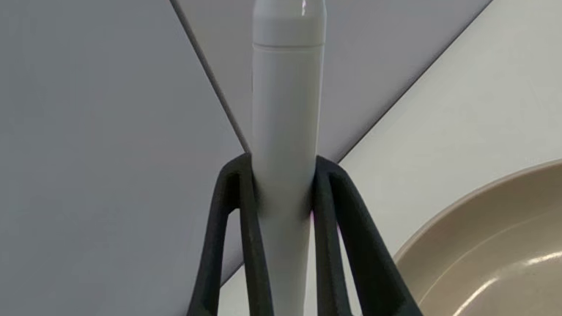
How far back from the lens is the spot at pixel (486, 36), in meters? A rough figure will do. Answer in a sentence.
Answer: The spot at pixel (486, 36) appears at a camera distance of 0.40 meters.
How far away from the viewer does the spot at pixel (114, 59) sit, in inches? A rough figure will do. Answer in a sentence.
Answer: Looking through the camera, the spot at pixel (114, 59) is about 9 inches away.
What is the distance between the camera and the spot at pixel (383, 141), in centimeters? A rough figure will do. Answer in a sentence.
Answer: The spot at pixel (383, 141) appears at a camera distance of 34 centimeters.
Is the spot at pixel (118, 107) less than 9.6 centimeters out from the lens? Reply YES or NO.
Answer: NO
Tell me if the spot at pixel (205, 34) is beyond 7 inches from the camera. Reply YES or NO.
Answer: YES
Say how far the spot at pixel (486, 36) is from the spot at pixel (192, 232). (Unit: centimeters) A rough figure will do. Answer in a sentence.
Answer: The real-world distance between the spot at pixel (486, 36) and the spot at pixel (192, 232) is approximately 29 centimeters.
